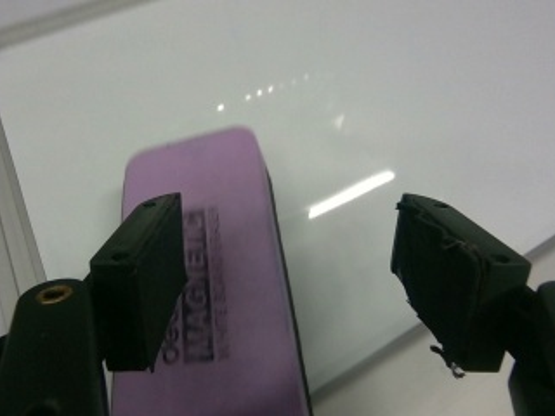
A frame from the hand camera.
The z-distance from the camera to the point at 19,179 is 15.9cm.
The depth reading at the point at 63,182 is 16.0cm.
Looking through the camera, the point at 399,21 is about 22.4cm away.
